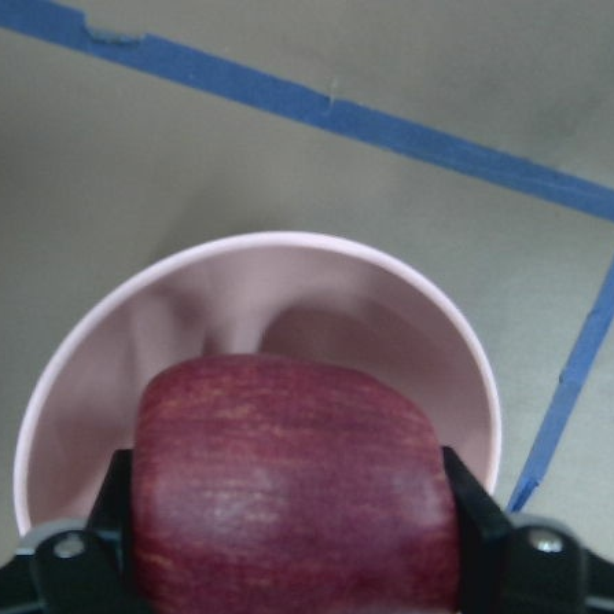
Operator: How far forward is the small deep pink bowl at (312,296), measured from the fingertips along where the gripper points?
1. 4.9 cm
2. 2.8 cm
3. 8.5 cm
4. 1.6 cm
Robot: 1
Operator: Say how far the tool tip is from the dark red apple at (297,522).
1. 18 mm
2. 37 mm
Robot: 2
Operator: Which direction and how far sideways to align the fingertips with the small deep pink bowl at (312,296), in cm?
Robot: right 1.1 cm
